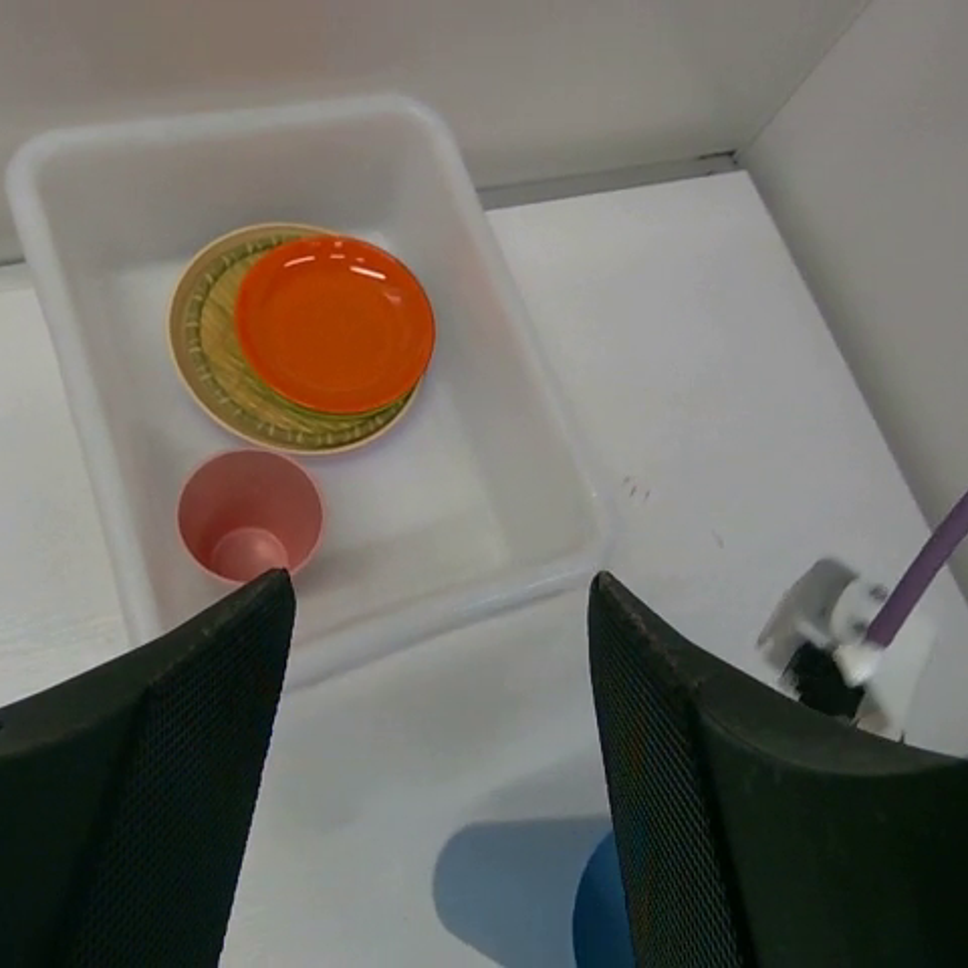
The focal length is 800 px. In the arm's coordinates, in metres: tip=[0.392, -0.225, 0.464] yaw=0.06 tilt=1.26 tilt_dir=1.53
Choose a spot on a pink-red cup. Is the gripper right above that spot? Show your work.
Pink-red cup: at (249, 519)
Going straight down, the gripper lands at: (283, 735)
Offset right in the picture ≈ -0.039 m
Offset up in the picture ≈ 0.140 m
Picture right, in the arm's axes = (cos(yaw), sin(yaw)) = (cos(0.06), sin(0.06)) = (0.998, 0.060)
Picture up, in the arm's axes = (-sin(yaw), cos(yaw)) = (-0.060, 0.998)
Move = offset right × picture right + offset up × picture up = -0.039 × (0.998, 0.060) + 0.140 × (-0.060, 0.998) = (-0.047, 0.137) m
New position = tip + move = (0.392, -0.225) + (-0.047, 0.137) = (0.345, -0.088) m
Distance to move = √((-0.047)² + 0.137²) = 0.145 m
Lined up (within 0.02 m)? 0.145 ≥ 0.02, so no
